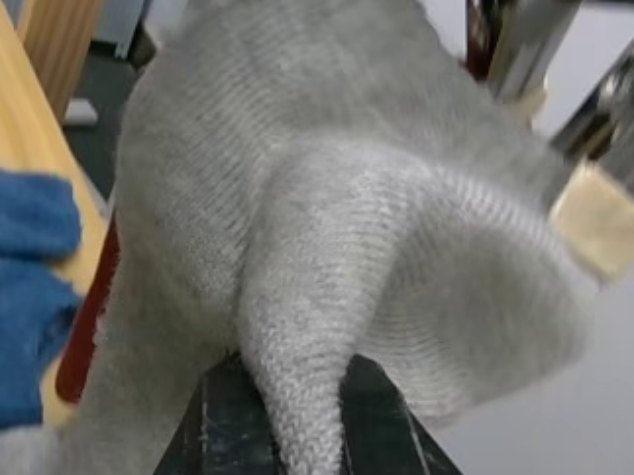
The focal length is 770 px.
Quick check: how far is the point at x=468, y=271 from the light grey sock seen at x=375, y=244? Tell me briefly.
Looks like 18 mm.
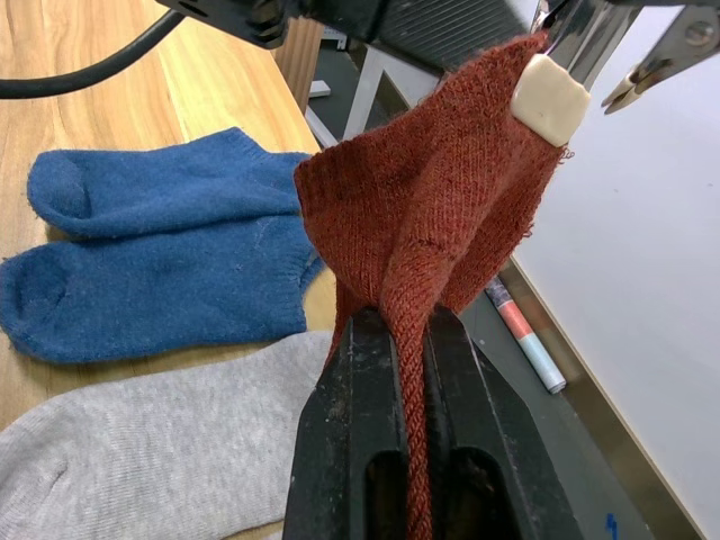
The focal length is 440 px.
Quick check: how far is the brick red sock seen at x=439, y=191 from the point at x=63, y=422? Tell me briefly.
Looks like 193 mm.
